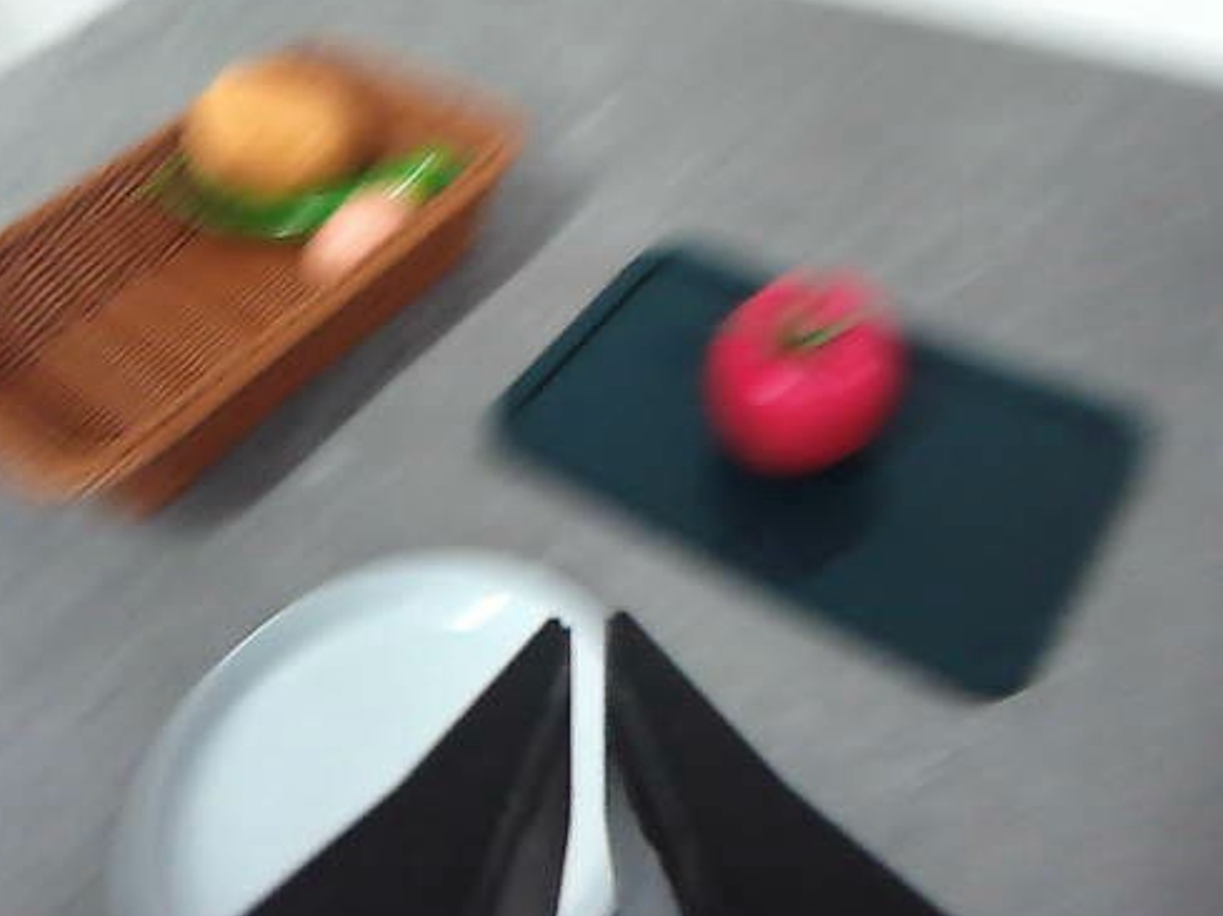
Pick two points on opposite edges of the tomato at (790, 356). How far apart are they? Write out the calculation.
Physical size ≈ 8.0 cm
Edges: (752, 296), (852, 452)
Apparent size = √((852 - 752)² + (452 - 296)²) = 185 px
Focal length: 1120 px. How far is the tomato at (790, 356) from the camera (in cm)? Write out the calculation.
Depth = focal length × physical size / apparent size = 1120 × 8.0 / 185 = 48.4 cm
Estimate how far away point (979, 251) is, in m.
0.595
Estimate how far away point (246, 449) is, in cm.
55.3
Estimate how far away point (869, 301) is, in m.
0.577
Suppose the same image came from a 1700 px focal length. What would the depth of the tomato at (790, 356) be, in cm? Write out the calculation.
Depth = focal length × physical size / apparent size = 1700 × 8.0 / 185 = 73.5 cm
